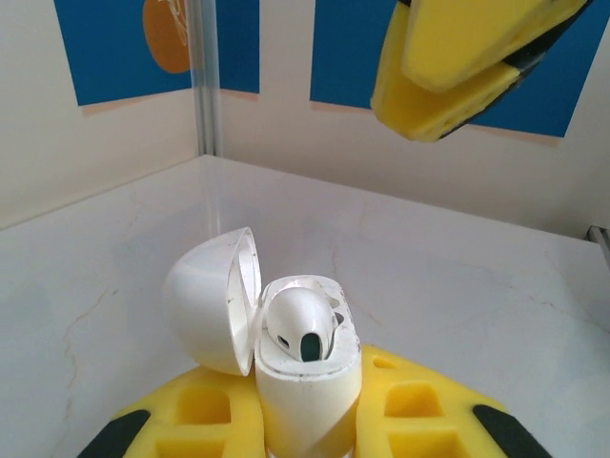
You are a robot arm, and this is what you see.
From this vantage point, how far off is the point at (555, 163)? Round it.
22 in

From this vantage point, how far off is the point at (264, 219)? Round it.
21 in

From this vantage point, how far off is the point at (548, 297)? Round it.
16 in

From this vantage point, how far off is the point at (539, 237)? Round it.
21 in

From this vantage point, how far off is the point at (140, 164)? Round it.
27 in

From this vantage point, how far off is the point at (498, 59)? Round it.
4 in

